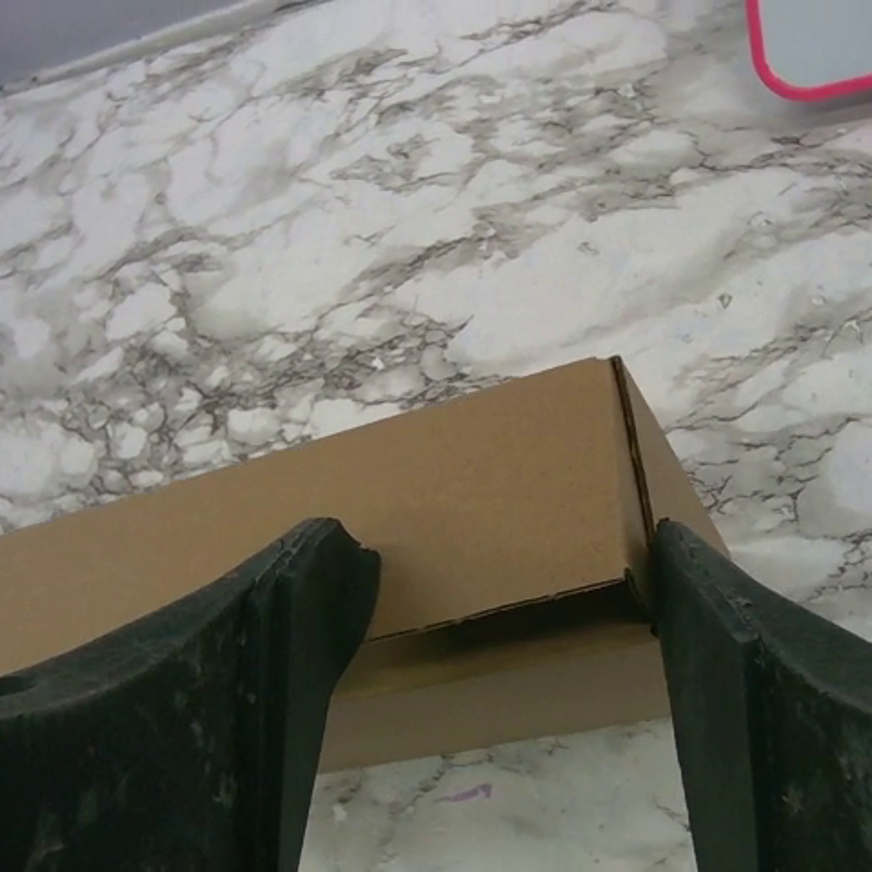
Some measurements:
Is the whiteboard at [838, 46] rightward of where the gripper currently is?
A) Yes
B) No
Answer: A)
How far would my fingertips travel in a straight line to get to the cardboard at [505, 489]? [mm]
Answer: 11 mm
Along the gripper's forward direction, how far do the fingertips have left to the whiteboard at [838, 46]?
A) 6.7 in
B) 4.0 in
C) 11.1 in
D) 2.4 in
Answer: C)
